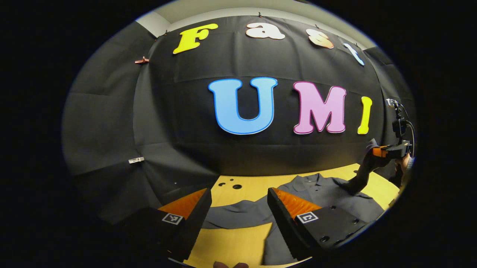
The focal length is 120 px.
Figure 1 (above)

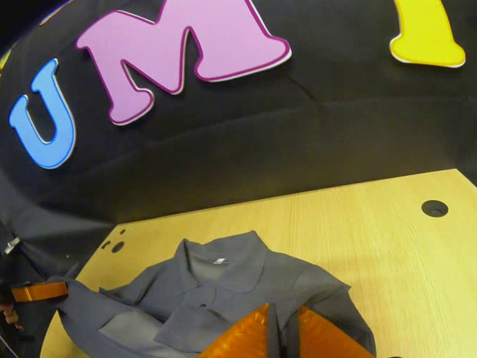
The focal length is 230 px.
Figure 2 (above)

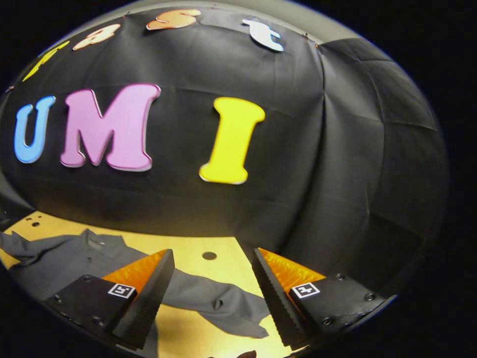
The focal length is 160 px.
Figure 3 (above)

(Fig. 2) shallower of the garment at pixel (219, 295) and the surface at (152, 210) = the garment at pixel (219, 295)
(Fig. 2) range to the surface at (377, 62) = 10.3in
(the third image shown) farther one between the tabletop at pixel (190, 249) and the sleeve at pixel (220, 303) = the tabletop
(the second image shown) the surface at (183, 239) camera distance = 19.2in
